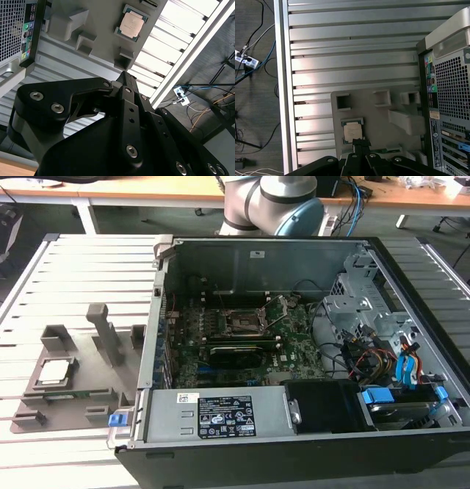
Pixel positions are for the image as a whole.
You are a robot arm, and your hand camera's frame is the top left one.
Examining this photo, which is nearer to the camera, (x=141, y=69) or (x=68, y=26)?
(x=68, y=26)

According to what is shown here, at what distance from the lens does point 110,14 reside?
0.31 metres

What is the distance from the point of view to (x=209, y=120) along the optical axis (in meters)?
1.56

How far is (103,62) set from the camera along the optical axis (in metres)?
0.38

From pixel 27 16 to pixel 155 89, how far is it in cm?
34.6

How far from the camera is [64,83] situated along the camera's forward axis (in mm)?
90

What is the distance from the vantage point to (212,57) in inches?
46.67

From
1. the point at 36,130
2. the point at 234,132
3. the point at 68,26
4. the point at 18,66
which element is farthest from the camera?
the point at 234,132

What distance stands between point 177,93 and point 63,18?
1.33m

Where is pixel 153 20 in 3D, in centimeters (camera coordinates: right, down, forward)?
(7.8, -14.4, 31.1)

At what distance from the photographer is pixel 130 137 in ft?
0.23

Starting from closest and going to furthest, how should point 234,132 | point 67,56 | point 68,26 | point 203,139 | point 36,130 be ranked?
point 36,130 → point 68,26 → point 67,56 → point 234,132 → point 203,139

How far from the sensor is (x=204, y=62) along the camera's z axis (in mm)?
1208

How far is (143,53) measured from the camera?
0.36 metres

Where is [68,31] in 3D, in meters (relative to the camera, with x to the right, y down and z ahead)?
(-0.067, -0.077, 0.201)

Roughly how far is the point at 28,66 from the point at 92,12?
0.637ft

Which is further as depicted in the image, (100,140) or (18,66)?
(18,66)

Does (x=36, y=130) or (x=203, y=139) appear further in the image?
(x=203, y=139)

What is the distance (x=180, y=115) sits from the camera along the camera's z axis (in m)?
1.53

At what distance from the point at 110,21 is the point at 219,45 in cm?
116.8

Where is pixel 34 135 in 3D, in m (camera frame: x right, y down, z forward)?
(-0.037, 0.022, 0.065)

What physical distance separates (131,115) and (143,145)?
0.70 inches

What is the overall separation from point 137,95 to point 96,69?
10.87 inches
